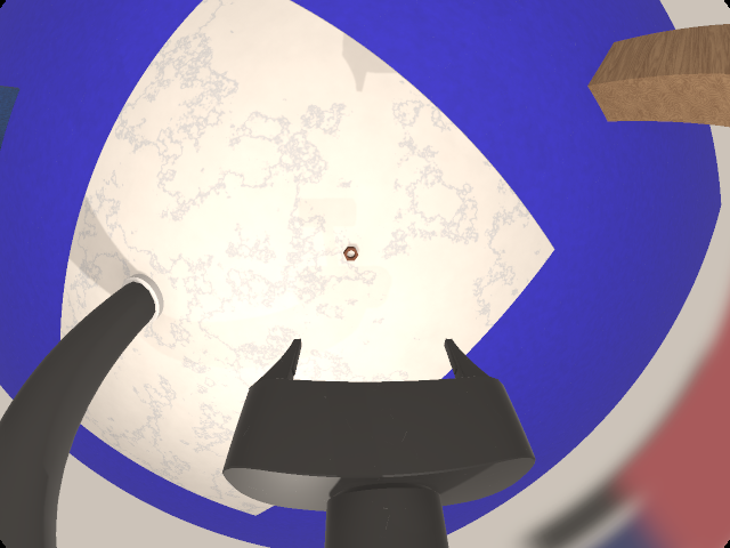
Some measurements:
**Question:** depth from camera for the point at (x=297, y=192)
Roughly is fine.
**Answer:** Approximately 0.38 m.

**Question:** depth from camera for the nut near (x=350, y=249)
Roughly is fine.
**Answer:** Approximately 0.41 m.

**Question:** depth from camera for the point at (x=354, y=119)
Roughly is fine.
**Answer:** Approximately 0.35 m.

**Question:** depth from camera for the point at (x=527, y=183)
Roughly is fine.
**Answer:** Approximately 1.27 m.

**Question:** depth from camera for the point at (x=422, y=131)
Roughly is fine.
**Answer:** Approximately 0.37 m.

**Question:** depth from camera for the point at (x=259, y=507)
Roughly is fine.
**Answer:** Approximately 0.68 m.

